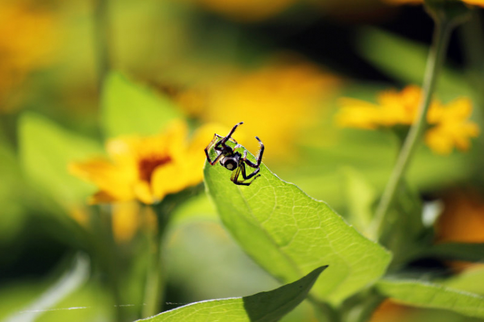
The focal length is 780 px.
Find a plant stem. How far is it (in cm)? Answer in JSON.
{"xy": [418, 123], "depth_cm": 18.8}
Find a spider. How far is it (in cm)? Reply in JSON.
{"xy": [234, 158], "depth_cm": 18.6}
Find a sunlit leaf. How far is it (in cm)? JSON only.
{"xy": [295, 233], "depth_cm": 16.6}
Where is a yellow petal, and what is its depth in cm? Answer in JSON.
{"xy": [105, 177], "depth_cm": 19.5}
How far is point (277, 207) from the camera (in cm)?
16.2
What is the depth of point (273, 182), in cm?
15.7
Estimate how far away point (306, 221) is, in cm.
16.2
